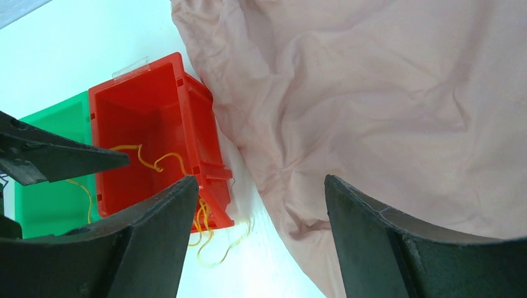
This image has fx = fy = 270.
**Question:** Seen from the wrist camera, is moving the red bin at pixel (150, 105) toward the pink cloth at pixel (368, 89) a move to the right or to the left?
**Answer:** right

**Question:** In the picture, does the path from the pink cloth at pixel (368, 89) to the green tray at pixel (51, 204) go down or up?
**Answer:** down

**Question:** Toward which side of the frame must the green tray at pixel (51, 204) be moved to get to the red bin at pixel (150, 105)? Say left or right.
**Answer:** right

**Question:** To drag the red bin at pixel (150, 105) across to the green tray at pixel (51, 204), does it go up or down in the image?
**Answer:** down

